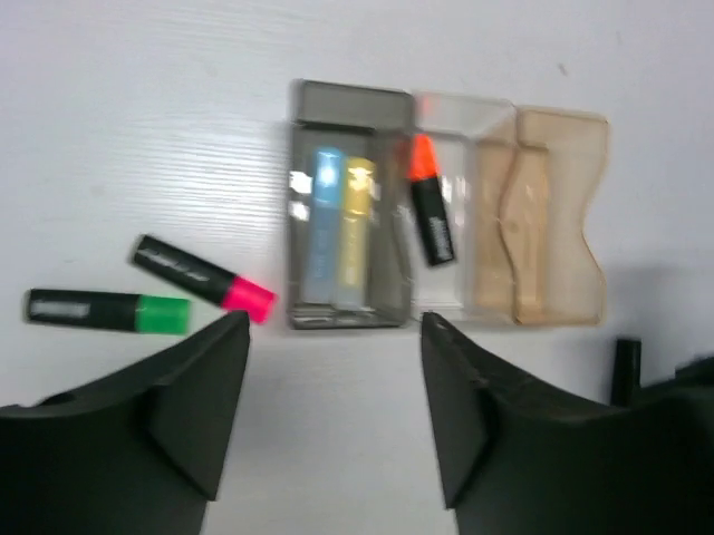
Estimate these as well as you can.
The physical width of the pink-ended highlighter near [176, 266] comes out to 25 millimetres.
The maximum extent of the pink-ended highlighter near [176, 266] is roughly 103 millimetres.
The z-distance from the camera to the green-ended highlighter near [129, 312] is 299 millimetres.
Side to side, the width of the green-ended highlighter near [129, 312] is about 25 millimetres.
